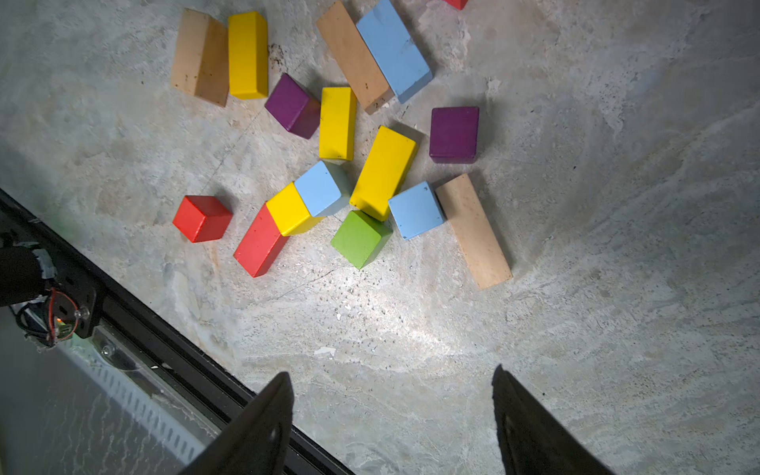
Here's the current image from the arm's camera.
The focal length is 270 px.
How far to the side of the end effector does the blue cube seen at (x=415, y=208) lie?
1.8 cm to the right
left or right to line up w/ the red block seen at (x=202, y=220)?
left
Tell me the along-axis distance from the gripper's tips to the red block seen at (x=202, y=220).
roughly 14.8 cm
